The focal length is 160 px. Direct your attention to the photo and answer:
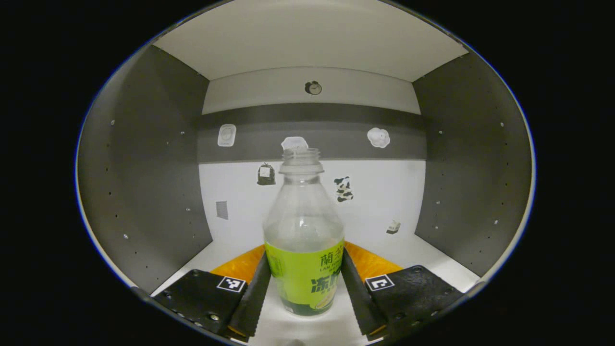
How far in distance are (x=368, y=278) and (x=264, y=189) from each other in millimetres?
224

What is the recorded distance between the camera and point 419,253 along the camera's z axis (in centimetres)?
20.6

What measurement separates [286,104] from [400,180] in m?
0.272

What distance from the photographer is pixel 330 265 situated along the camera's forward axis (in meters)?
0.094

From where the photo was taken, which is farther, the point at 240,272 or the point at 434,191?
the point at 434,191

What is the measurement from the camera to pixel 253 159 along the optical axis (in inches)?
9.75

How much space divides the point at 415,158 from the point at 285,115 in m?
0.275

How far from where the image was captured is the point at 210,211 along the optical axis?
258 mm

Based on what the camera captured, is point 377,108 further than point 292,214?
Yes

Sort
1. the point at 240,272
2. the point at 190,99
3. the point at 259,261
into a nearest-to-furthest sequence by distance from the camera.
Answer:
the point at 240,272 < the point at 259,261 < the point at 190,99

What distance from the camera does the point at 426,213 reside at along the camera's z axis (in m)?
0.245

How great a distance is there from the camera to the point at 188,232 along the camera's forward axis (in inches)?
7.61

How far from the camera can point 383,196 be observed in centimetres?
26.7

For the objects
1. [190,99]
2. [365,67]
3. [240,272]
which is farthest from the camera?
[365,67]

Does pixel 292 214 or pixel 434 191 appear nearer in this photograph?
pixel 292 214

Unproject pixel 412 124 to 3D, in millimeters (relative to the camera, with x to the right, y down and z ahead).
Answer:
(222, -121, 250)

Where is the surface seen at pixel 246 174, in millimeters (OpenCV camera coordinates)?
(-107, 0, 251)

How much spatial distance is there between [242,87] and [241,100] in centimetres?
3.8

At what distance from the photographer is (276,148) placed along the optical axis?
248 millimetres

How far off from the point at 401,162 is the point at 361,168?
0.091 metres

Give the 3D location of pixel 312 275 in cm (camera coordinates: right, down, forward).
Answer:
(0.4, 8.4, 8.8)

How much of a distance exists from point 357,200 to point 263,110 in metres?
0.249

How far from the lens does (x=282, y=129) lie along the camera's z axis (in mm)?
244
